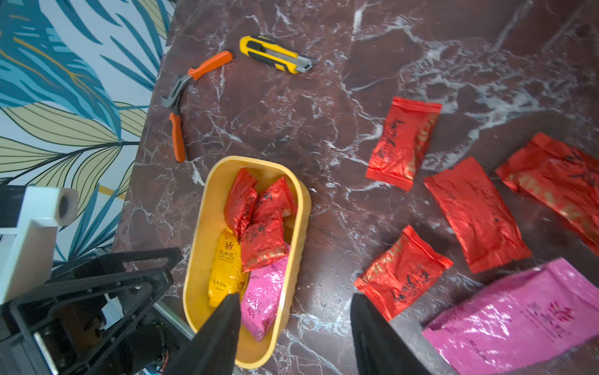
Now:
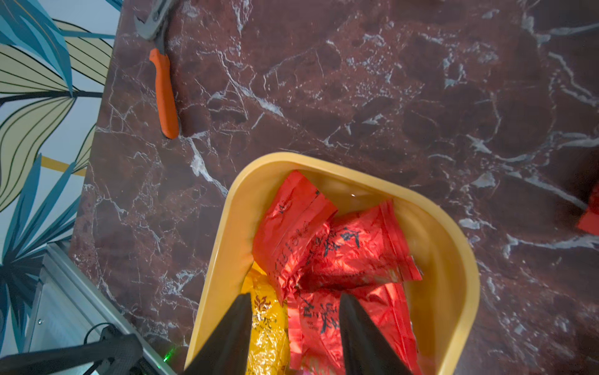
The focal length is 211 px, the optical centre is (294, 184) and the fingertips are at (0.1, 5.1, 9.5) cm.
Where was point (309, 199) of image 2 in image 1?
[247, 179]
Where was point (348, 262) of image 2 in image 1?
[266, 209]
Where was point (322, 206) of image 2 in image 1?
[252, 181]
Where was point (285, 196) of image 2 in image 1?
[237, 181]
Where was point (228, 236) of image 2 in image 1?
[206, 208]
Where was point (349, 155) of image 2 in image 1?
[274, 158]
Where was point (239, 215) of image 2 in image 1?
[213, 195]
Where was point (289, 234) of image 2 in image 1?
[236, 198]
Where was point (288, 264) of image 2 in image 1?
[236, 213]
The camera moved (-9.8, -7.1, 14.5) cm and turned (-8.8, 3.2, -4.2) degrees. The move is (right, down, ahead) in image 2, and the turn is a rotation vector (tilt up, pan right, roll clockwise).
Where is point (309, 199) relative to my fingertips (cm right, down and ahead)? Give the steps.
Same point in image 1: (247, 179)
Lens distortion: small
With the camera's turn undone = (247, 179) rotated by (8.8, -3.2, 4.2) degrees = (235, 142)
Parallax in x = 235 - 309 = -74 px
Pixels from centre = 235 - 294 = -59 px
Depth = (focal length × move right - pixels from centre × move ahead) / parallax = (211 × (-9.8) - (-59) × 14.5) / (-74) = (-2067.8 - (-855.5)) / (-74) = -1212.3 / (-74) = 16.4 cm
Right of the camera = (x - centre x) × depth / focal length = (309 - 294) × 16.4 / 211 = 1.2 cm
Down from the camera = (y - centre y) × depth / focal length = (199 - 184) × 16.4 / 211 = 1.2 cm
Offset = (right, down, depth) - fingertips = (1.2, 1.2, 16.4) - (0.1, 5.1, 9.5) = (1.1, -3.9, 6.9) cm
Is that point where the fingertips would close? no
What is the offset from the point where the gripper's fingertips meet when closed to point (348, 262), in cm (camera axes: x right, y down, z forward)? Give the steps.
Same point in image 1: (266, 209)
Lens distortion: small
With the camera's turn undone = (266, 209) rotated by (8.8, -3.2, 4.2) degrees = (254, 174)
Parallax in x = 254 - 348 = -94 px
Pixels from centre = 254 - 294 = -40 px
Depth = (focal length × move right - pixels from centre × move ahead) / parallax = (211 × (-9.8) - (-40) × 14.5) / (-94) = (-2067.8 - (-580)) / (-94) = -1487.8 / (-94) = 15.8 cm
Right of the camera ≈ 4.1 cm
Down from the camera ≈ 5.5 cm
Offset = (right, down, depth) - fingertips = (4.1, 5.5, 15.8) - (0.1, 5.1, 9.5) = (4.0, 0.4, 6.3) cm
Is that point where the fingertips would close? no
